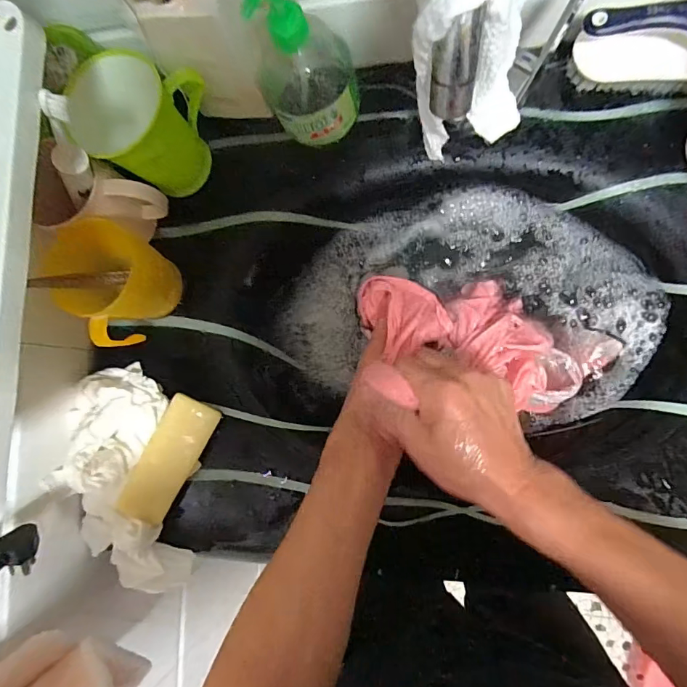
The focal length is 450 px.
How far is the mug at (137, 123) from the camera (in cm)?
45.0
